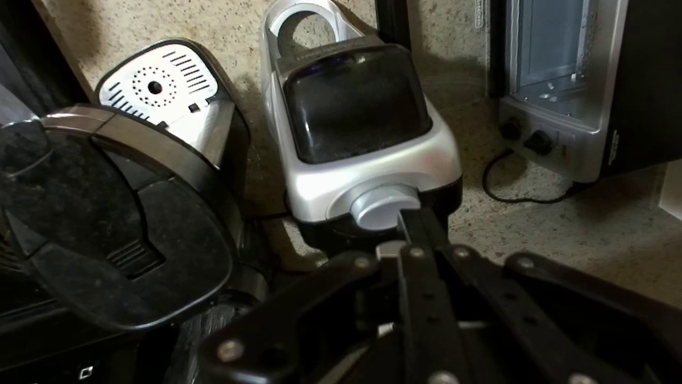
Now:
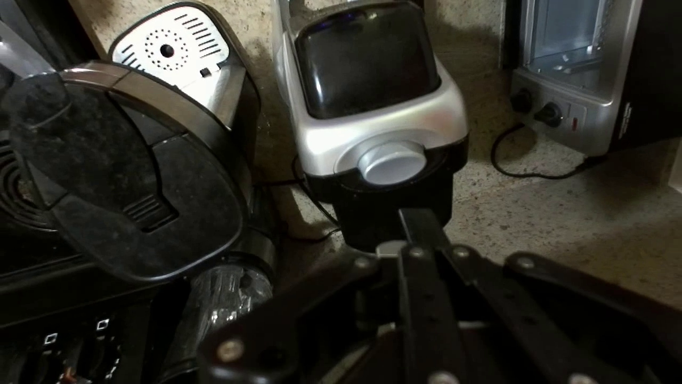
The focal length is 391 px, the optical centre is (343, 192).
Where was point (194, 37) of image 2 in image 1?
[182, 74]
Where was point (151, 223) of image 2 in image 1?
[136, 269]
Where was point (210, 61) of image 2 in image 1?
[198, 97]
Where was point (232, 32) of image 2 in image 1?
[220, 68]
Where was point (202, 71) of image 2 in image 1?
[191, 107]
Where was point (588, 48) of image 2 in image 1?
[572, 76]
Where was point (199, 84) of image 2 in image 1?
[188, 119]
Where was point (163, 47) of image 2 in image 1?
[151, 84]
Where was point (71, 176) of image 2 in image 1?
[51, 224]
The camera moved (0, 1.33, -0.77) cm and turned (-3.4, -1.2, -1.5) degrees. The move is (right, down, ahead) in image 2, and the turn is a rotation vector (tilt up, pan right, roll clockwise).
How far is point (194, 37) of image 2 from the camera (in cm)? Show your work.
Match in image 1: (182, 74)
Lens distortion: small
Corrected for the turn = (182, 74) rotated by (3.4, 1.2, 1.5) degrees = (192, 45)
Parallax in y = 45 − 37 = 8 px, too small to triangulate
Depth ≈ 54.5 cm
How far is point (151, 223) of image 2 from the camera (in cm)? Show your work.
Match in image 1: (136, 269)
Lens distortion: small
Corrected for the turn = (136, 269) rotated by (3.4, 1.2, 1.5) degrees = (147, 239)
Parallax in y = 239 − 223 = 16 px
Pixels from centre = 239 − 192 = 47 px
Depth = (focal length × move down − pixels from centre × move ahead) ÷ parallax = (391 × 1.33 − 47 × (-0.77)) ÷ 16 = (520.03 − (-36.19)) ÷ 16 = 556.22 ÷ 16 = 34.8 cm
